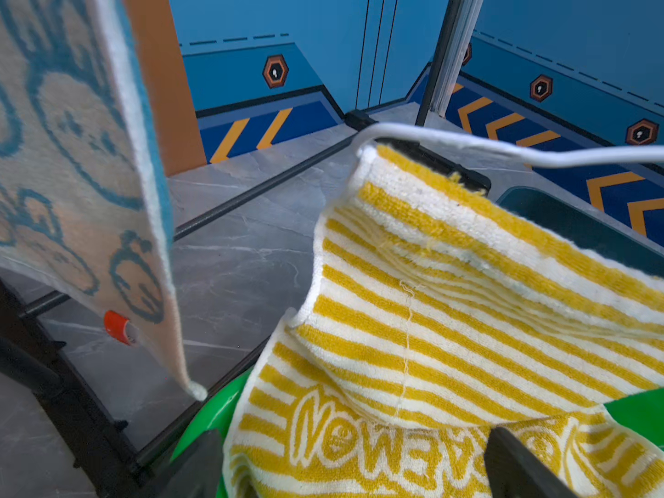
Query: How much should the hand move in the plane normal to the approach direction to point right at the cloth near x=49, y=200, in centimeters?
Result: left by 12.6 cm, up by 5.5 cm
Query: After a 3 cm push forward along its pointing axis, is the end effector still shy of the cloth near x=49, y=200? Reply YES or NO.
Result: YES
